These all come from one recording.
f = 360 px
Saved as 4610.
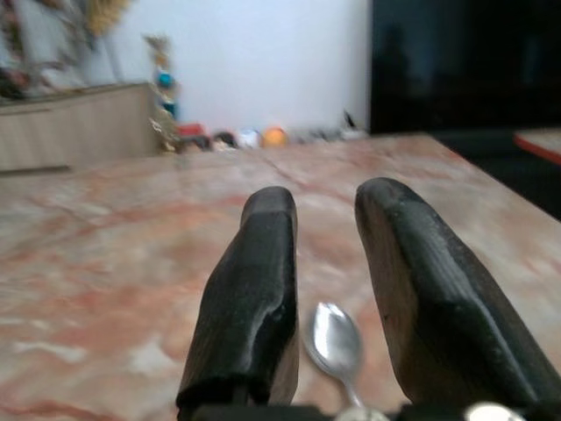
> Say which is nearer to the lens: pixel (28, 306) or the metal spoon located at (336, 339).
metal spoon located at (336, 339)
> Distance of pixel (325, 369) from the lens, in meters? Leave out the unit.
0.257
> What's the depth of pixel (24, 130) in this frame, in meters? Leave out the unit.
0.955
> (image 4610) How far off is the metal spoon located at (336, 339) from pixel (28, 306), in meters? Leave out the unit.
0.322
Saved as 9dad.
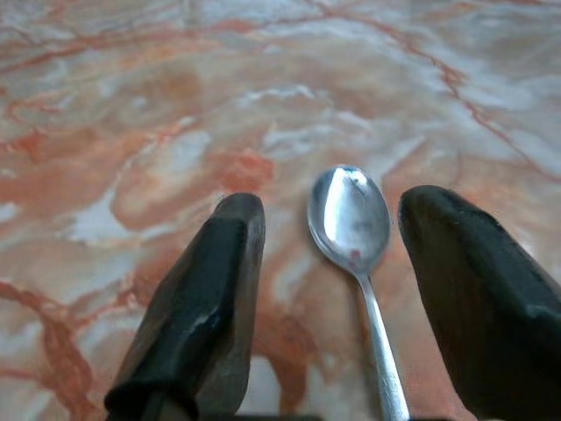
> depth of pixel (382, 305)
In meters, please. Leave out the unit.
0.159
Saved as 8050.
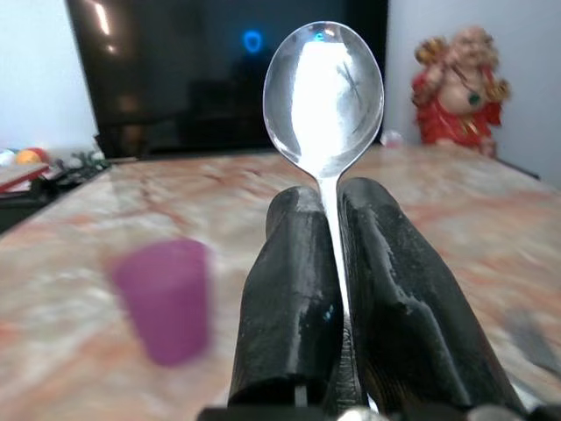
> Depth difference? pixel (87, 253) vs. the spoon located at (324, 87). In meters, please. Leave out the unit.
0.364
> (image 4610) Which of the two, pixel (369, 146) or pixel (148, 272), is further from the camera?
pixel (369, 146)
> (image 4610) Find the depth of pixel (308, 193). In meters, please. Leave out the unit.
0.595
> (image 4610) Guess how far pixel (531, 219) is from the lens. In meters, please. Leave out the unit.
0.443
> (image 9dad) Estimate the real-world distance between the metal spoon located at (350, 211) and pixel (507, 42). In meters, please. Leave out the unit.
0.292
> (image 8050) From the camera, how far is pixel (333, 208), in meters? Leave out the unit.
0.105
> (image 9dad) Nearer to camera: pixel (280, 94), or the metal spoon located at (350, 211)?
metal spoon located at (350, 211)
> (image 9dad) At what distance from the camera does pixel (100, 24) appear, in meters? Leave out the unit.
0.504
